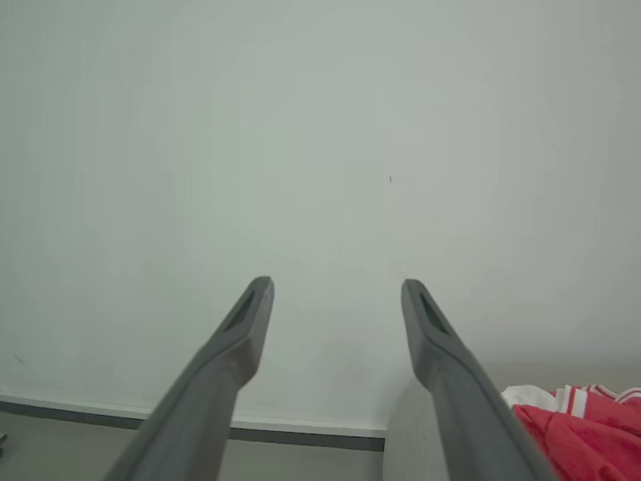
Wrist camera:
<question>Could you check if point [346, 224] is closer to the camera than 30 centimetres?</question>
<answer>no</answer>
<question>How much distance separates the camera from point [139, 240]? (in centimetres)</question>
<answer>~62.5 centimetres</answer>
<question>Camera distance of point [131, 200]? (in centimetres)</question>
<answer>~60.5 centimetres</answer>
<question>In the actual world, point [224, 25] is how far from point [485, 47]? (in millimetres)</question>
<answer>~374 millimetres</answer>
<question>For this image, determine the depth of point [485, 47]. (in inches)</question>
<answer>~17.6 inches</answer>
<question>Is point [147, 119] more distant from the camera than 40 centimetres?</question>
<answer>yes</answer>
